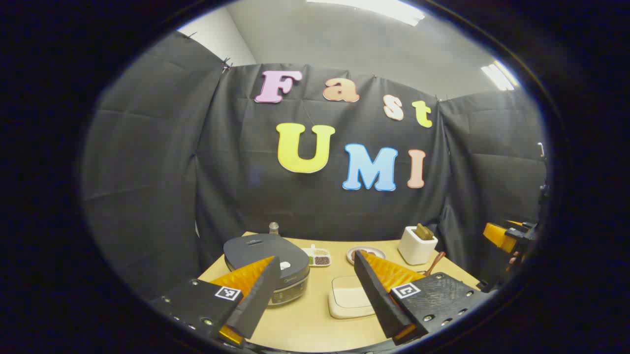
What distance separates the spot at (368, 106) from the camera?
[A] 946 millimetres
[B] 1810 millimetres
[C] 494 millimetres
Answer: A
What distance separates the spot at (422, 223) from the camera?
[A] 503 millimetres
[B] 999 millimetres
[C] 253 millimetres
Answer: B
What distance separates the spot at (380, 233) from the camera?
[A] 687 millimetres
[B] 984 millimetres
Answer: B
What distance separates the spot at (315, 265) from the camera?
[A] 299 millimetres
[B] 1332 millimetres
[C] 141 millimetres
[D] 631 millimetres
Answer: D
What distance separates the spot at (418, 156) from the camera?
[A] 980 millimetres
[B] 1955 millimetres
Answer: A
